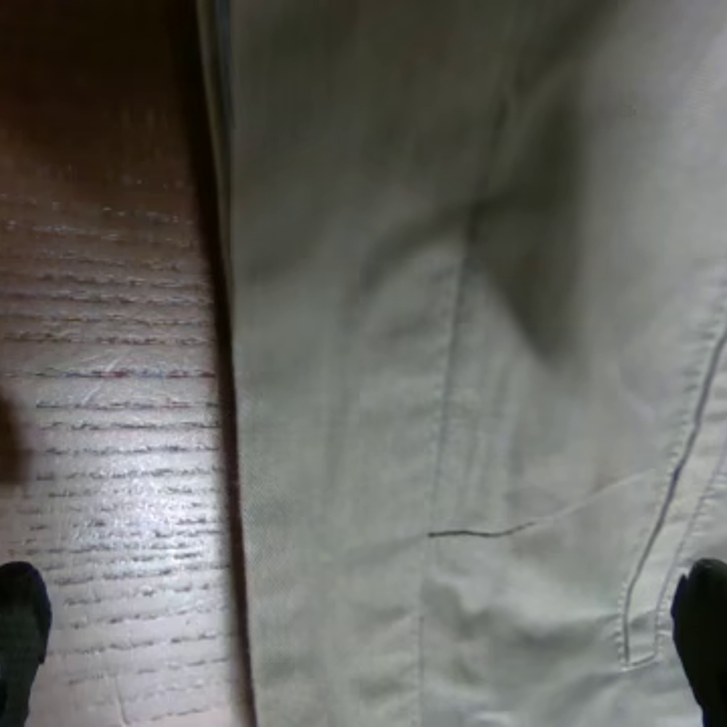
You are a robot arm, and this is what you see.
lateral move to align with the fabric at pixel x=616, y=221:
Right 4.9 centimetres
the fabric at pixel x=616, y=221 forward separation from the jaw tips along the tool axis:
5.3 centimetres
